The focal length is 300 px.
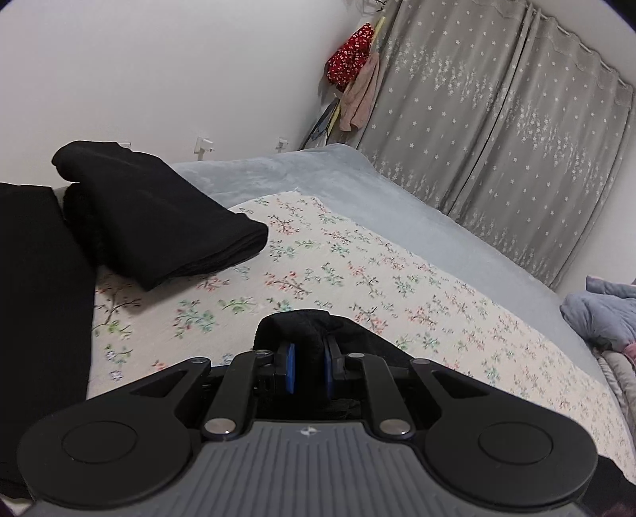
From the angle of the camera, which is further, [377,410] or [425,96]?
[425,96]

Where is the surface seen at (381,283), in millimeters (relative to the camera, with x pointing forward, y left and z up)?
(448, -112, -16)

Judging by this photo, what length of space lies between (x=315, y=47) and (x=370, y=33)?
0.53 meters

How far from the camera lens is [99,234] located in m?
0.21

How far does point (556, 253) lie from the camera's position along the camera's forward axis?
179.0cm

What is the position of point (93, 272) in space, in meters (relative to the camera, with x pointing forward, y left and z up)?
(0.220, 0.198, 0.001)

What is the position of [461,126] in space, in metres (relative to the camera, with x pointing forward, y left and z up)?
(1.778, -1.129, 1.085)

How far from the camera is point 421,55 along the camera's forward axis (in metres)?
1.66

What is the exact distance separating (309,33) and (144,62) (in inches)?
44.15

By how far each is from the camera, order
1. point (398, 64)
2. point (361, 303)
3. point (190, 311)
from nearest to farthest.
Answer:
point (190, 311) → point (361, 303) → point (398, 64)

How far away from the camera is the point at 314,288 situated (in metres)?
0.37

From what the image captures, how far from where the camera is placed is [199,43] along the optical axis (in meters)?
0.85

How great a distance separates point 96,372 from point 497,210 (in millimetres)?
2445

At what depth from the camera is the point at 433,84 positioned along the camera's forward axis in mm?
1732

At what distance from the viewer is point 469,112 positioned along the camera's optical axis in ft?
5.61

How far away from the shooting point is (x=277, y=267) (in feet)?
1.24

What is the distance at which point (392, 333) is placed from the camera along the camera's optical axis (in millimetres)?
355

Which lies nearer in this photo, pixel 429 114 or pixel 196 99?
pixel 196 99

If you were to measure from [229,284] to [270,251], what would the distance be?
0.10 metres

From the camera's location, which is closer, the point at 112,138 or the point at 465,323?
the point at 465,323

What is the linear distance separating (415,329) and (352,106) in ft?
6.69

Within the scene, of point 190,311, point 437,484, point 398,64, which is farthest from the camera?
point 398,64

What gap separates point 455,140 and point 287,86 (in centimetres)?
125.9
